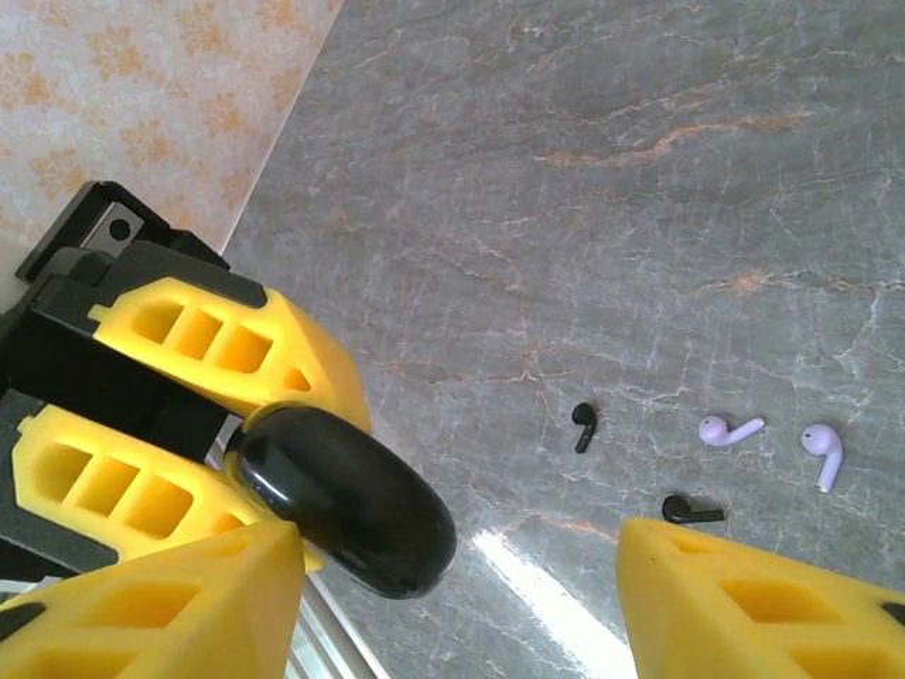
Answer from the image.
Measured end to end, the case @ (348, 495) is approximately 4.7 cm.
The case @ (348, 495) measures 2.1 cm across.
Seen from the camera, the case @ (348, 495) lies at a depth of 9.9 cm.
